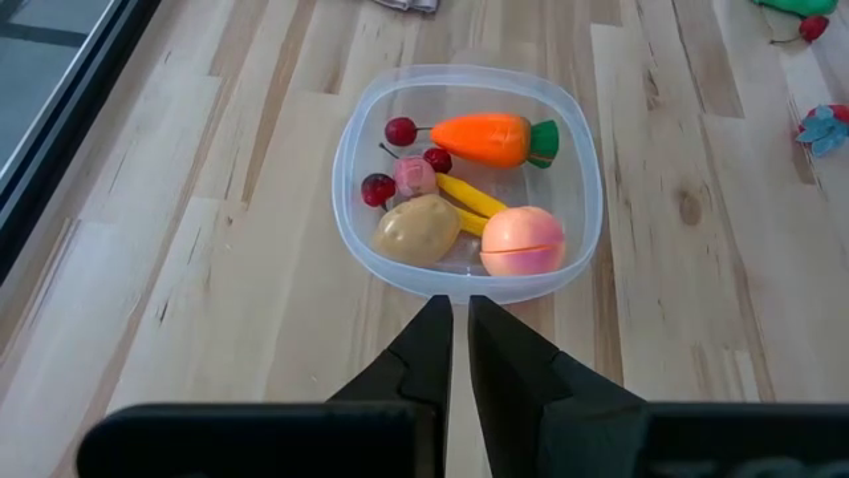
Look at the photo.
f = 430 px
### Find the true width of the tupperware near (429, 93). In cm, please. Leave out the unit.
20.9

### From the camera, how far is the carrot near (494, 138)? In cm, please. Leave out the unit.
30.3

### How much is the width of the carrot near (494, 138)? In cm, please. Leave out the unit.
3.8

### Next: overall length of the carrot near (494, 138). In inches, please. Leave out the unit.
3.5

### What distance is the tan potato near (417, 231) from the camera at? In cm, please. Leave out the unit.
27.2

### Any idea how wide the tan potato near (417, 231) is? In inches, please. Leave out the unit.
1.8

